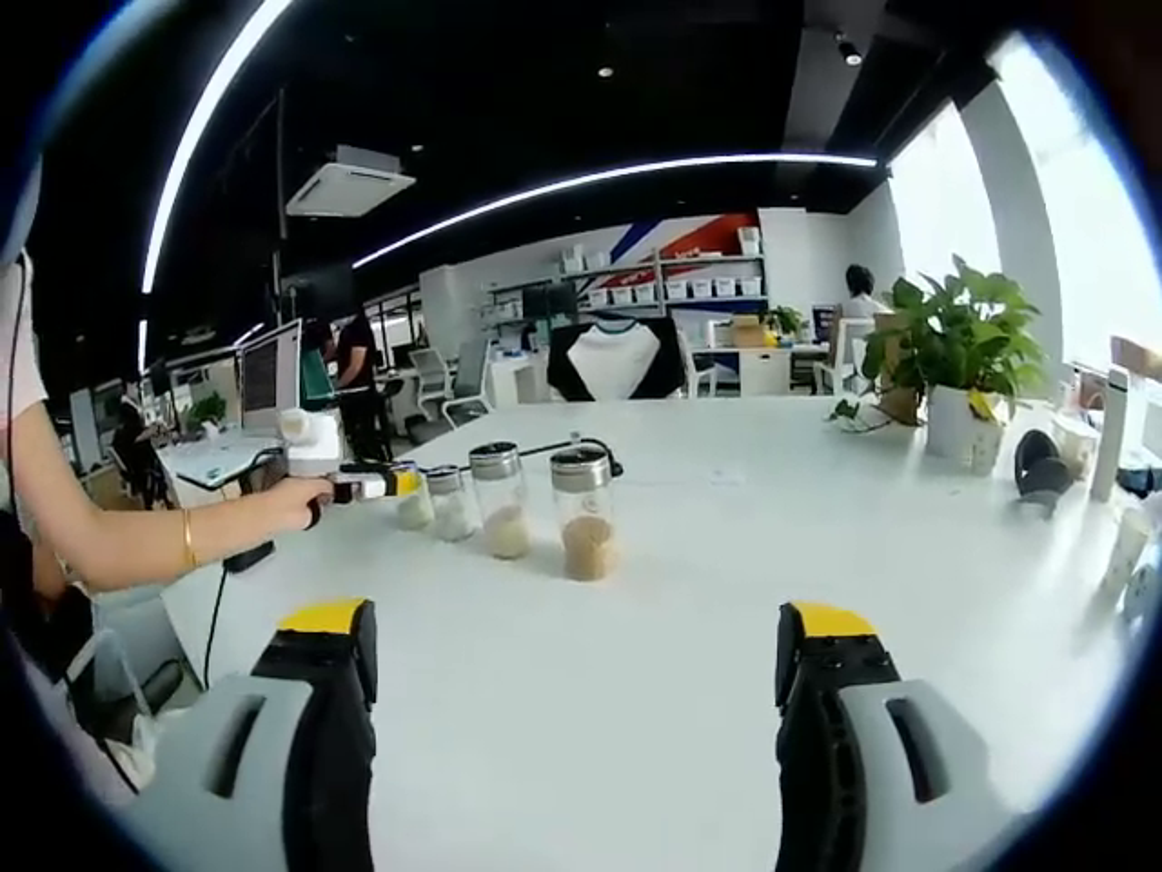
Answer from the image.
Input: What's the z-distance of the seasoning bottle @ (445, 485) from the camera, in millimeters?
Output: around 432 millimetres
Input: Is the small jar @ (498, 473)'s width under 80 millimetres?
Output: yes
